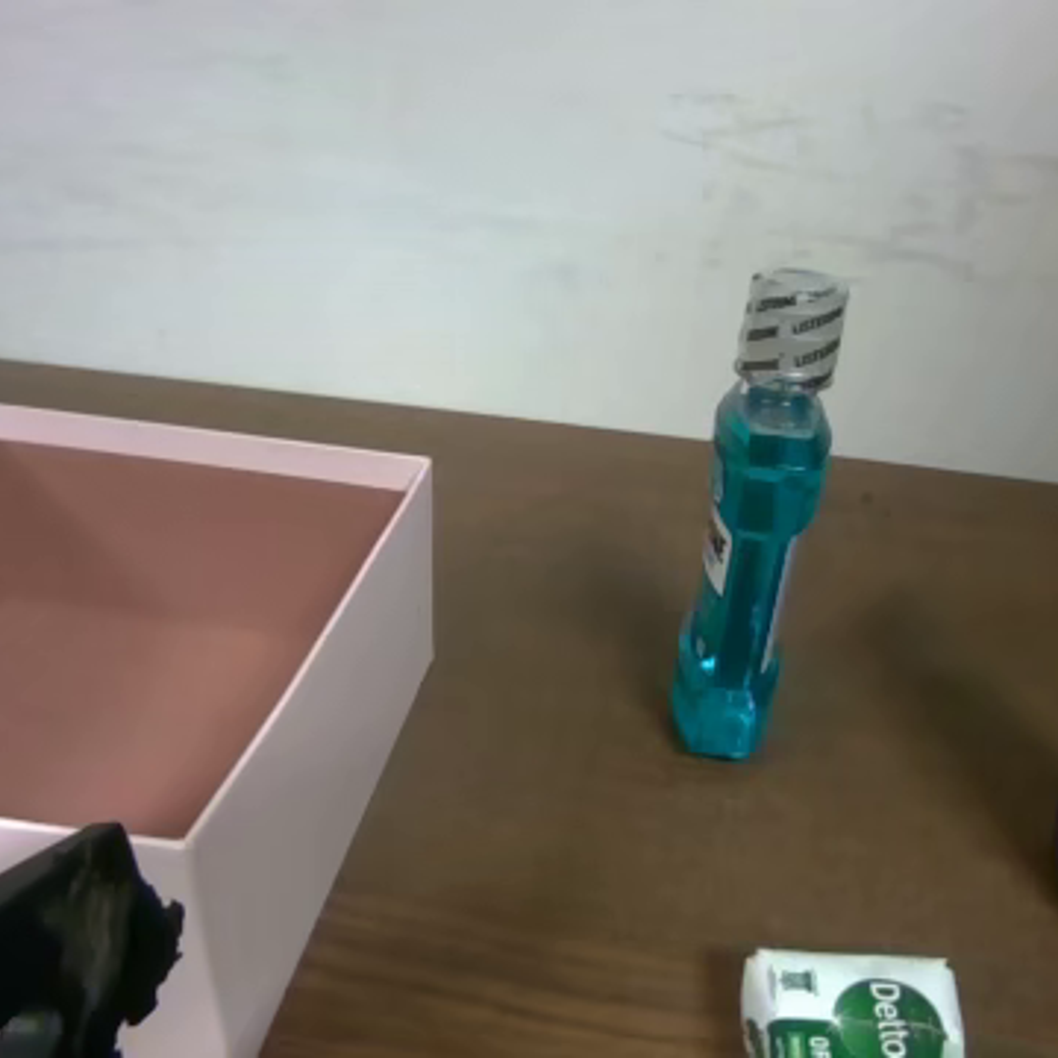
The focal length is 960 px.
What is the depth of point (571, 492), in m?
0.546
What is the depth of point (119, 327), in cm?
63.5
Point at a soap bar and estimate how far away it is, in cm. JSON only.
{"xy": [827, 1003], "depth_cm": 24.1}
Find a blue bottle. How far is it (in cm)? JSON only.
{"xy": [768, 424], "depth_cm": 29.9}
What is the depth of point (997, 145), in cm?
52.8
